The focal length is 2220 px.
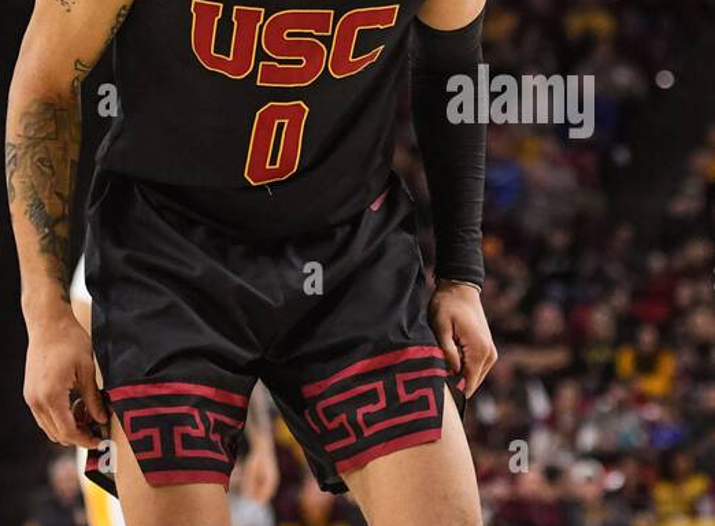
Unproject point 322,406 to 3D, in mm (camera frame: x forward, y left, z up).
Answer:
(3867, 60, -247)

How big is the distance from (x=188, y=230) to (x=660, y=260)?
10.1 meters

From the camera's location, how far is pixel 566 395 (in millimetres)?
11961

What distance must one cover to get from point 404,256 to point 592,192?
36.6ft

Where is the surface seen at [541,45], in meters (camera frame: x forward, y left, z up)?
(15.88, -1.32, 1.56)

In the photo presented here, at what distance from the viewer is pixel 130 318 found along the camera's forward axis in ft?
12.6

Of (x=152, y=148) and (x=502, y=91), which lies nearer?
(x=152, y=148)

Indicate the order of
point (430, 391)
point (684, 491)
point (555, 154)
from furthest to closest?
point (555, 154), point (684, 491), point (430, 391)

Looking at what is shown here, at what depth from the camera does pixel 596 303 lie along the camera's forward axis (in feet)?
43.4

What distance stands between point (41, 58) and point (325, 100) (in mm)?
498

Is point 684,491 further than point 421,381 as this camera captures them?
Yes

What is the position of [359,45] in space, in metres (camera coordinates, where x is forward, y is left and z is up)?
(3.94, 0.00, 0.39)

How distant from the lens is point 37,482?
14.4m

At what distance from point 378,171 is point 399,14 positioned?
30 cm

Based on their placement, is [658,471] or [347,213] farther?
[658,471]

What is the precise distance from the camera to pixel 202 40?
387cm

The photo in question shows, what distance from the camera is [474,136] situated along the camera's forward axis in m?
4.21

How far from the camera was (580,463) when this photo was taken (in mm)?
11526

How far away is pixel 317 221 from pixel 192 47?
1.27 feet

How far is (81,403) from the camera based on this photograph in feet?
12.5

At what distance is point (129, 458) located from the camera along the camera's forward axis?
3.75 m

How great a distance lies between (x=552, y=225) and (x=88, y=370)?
35.9ft

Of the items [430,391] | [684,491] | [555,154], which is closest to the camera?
[430,391]
